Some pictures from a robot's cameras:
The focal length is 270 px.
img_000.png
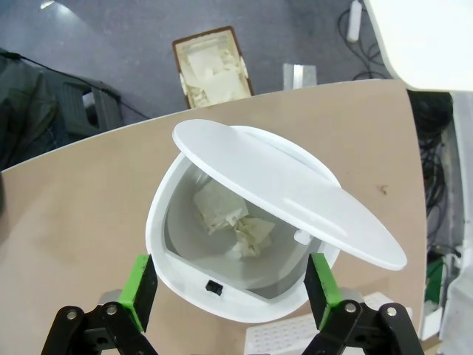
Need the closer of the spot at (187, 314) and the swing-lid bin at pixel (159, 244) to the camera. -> The swing-lid bin at pixel (159, 244)
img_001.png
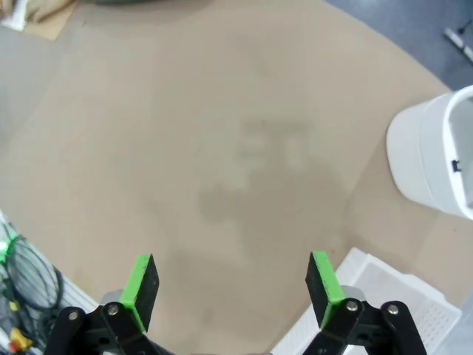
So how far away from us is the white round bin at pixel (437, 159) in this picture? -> ~8.1 inches
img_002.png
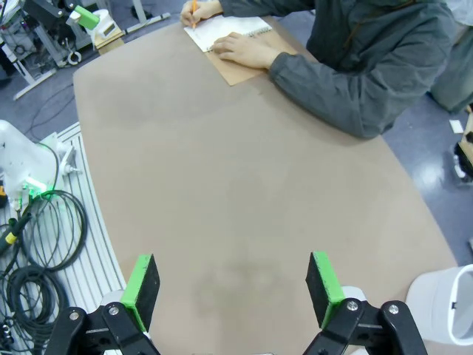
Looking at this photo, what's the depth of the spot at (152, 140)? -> ~21.1 inches
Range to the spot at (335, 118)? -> ~19.4 inches
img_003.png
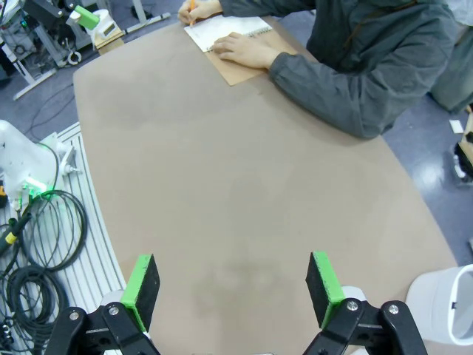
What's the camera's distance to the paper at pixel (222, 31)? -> ~25.9 inches
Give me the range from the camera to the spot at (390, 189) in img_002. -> ~19.1 inches
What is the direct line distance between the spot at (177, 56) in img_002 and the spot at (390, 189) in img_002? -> ~23.3 inches
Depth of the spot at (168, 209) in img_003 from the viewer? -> ~19.0 inches
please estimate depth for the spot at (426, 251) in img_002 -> ~17.1 inches
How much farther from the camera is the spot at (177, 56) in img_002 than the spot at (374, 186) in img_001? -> 11.8 inches
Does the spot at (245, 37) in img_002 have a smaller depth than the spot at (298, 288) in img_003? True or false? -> False
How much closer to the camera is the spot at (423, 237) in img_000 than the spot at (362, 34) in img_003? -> 7.3 inches
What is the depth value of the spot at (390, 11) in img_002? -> ~16.4 inches
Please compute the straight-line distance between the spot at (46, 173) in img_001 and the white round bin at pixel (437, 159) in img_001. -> ~21.4 inches
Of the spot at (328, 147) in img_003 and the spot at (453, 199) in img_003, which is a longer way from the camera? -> The spot at (453, 199) in img_003
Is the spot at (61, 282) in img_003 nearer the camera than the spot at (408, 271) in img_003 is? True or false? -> False
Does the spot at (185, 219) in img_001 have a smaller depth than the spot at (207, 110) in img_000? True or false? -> False
